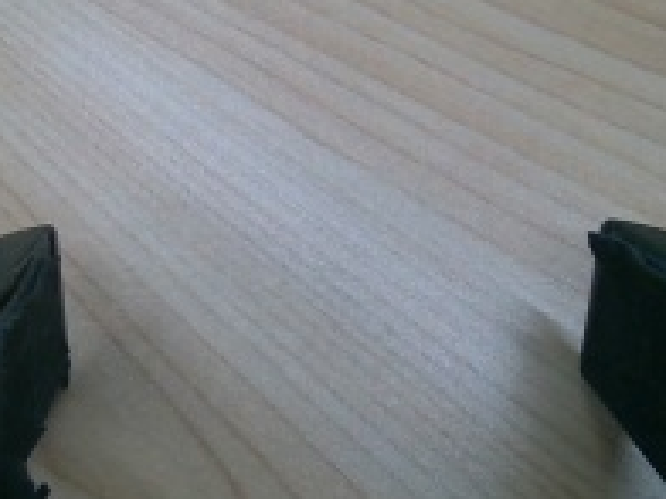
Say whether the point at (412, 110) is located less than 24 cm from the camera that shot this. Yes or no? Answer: yes
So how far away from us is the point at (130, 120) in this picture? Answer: approx. 12 cm
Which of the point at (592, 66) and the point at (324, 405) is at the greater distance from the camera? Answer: the point at (592, 66)
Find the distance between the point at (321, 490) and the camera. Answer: approx. 10 cm
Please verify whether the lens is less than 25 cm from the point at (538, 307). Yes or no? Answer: yes
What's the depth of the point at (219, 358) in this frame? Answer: approx. 11 cm
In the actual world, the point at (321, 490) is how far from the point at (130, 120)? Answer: approx. 7 cm
